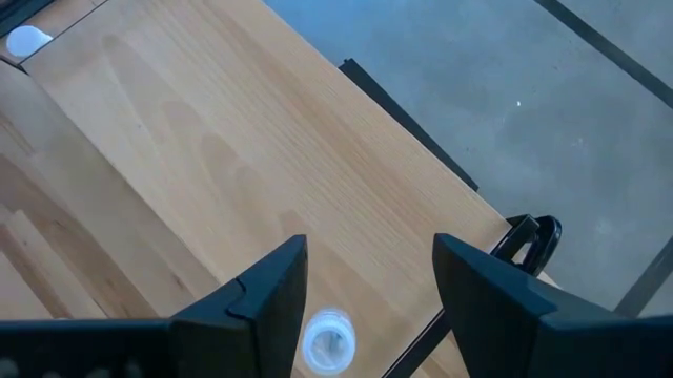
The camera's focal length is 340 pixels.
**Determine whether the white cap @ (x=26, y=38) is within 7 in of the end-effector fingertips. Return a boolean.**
False

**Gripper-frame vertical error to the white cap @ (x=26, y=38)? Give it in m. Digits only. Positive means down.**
-0.076

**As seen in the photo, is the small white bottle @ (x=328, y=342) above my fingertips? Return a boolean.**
False

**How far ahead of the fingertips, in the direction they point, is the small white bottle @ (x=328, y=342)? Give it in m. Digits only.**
0.060

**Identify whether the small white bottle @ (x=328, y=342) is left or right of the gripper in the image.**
left

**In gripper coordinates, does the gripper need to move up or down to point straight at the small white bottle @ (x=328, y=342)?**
down

